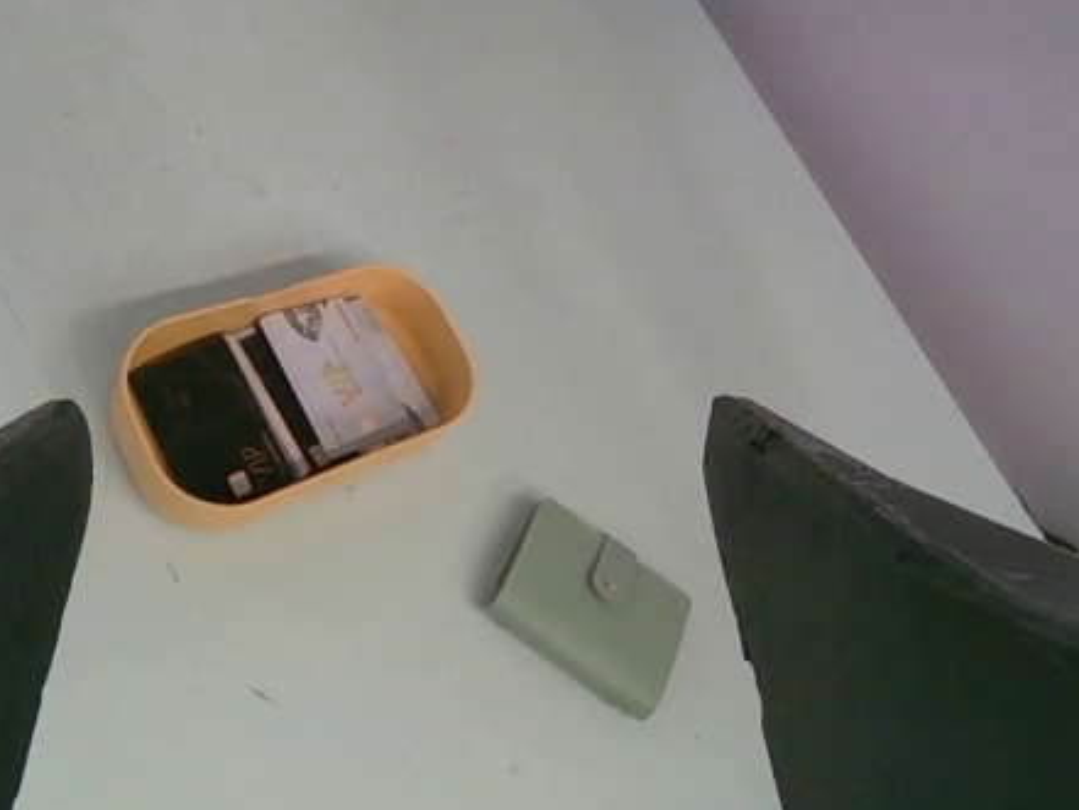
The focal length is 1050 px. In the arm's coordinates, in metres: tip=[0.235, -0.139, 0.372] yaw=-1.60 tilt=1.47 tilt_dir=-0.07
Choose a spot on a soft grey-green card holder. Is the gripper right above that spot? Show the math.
Soft grey-green card holder: pixel (585, 600)
Where the gripper would land: (34, 788)
Gap right in the image: about 0.264 m
Gap up in the image: about 0.105 m
Image right, in the arm's axes = (cos(yaw), sin(yaw)) = (cos(-1.60), sin(-1.60)) = (-0.029, -1.000)
Image up, in the arm's axes = (-sin(yaw), cos(yaw)) = (1.000, -0.029)
Move = gap right * image right + gap up * image up = 0.264 * (-0.029, -1.000) + 0.105 * (1.000, -0.029) = (0.097, -0.267) m
New position = tip + move = (0.235, -0.139) + (0.097, -0.267) = (0.332, -0.406) m
Length of the move = sqrt(0.097^2 + (-0.267)^2) = 0.284 m
Lined up (within 0.02 m)? 0.284 >= 0.02, so no
